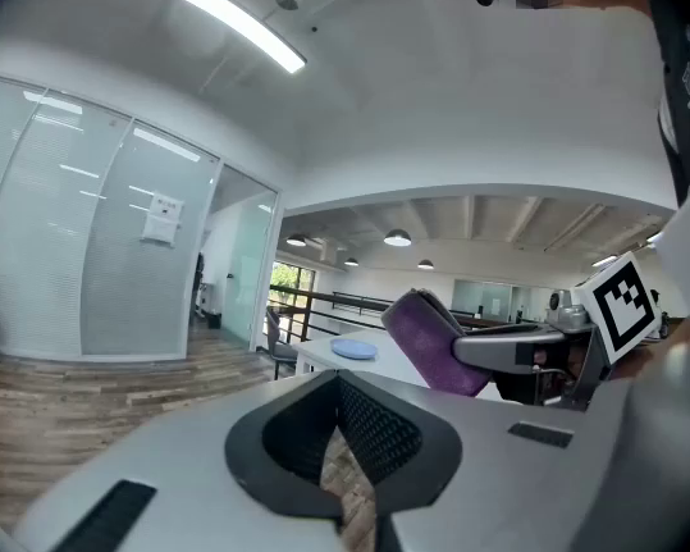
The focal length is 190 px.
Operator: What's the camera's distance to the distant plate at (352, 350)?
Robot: I'd estimate 941 mm.
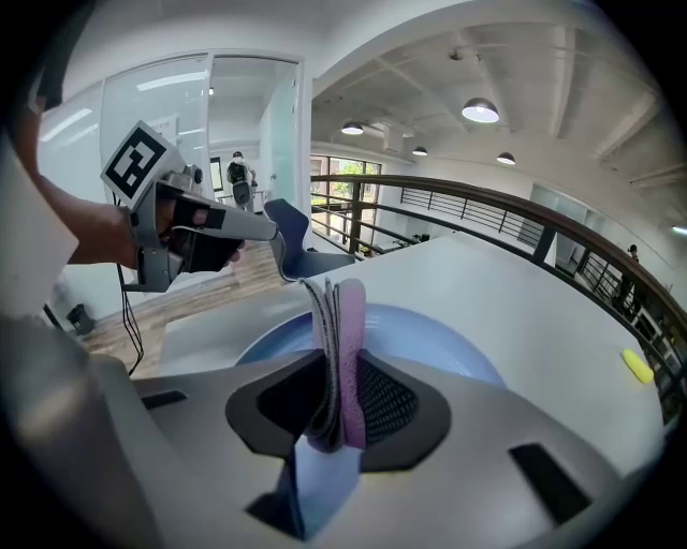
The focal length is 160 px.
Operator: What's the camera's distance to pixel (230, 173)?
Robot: I'd estimate 2328 mm.
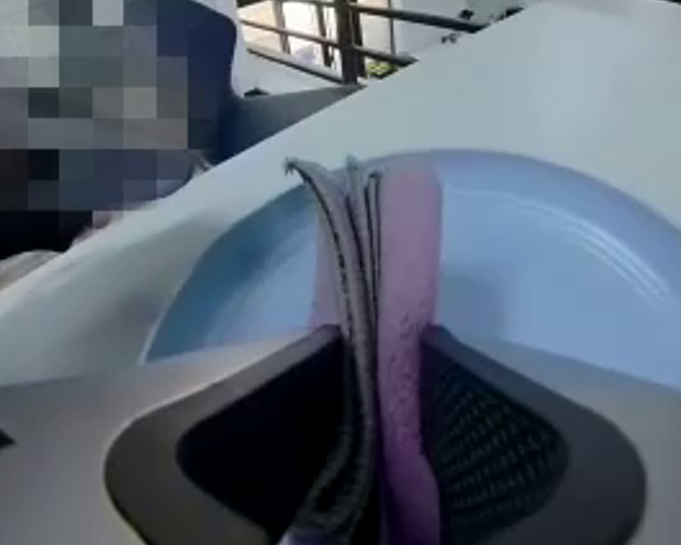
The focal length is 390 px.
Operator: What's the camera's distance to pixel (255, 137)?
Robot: I'd estimate 968 mm.
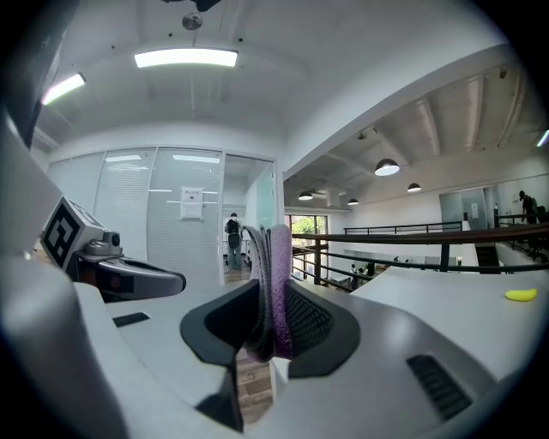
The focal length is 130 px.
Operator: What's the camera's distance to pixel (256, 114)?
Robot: I'd estimate 2258 mm.
